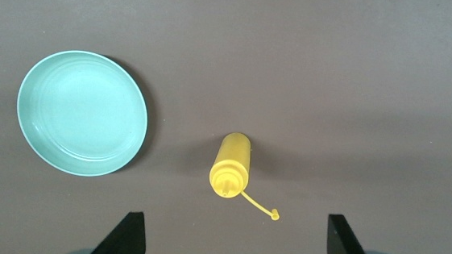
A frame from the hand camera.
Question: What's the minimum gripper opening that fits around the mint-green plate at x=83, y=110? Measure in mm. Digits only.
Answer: 199

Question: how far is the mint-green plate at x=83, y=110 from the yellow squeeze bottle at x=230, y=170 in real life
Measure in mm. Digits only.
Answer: 289

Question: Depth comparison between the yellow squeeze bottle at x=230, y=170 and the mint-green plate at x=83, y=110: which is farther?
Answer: mint-green plate

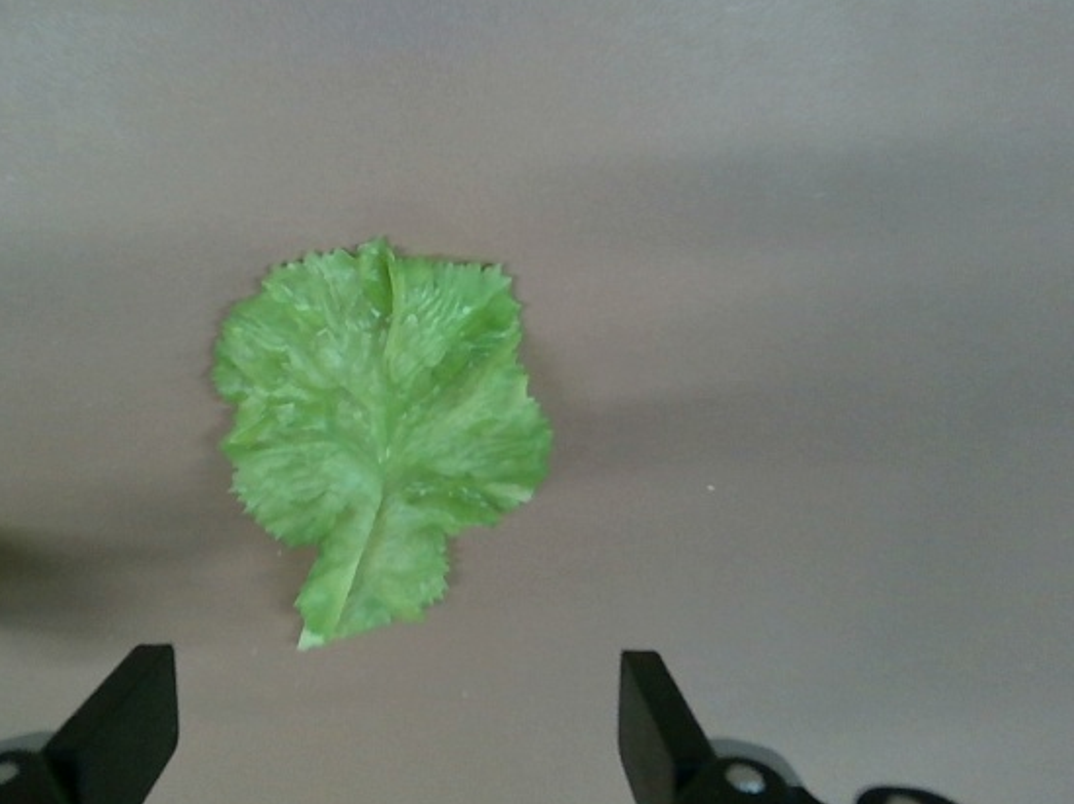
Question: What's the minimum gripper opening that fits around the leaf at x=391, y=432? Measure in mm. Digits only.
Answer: 105

